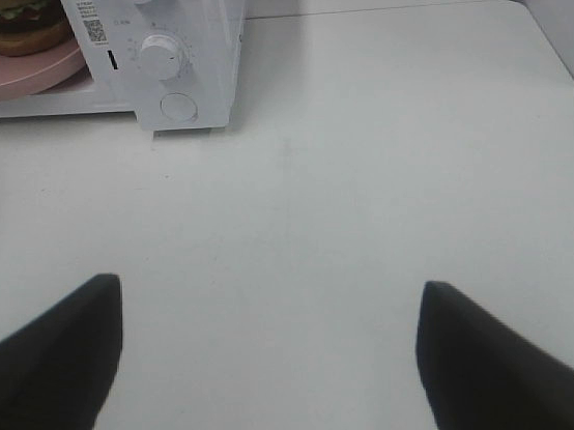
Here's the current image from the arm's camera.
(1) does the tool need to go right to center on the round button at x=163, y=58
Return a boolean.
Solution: false
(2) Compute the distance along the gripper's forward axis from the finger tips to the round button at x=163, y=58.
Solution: 35.7 centimeters
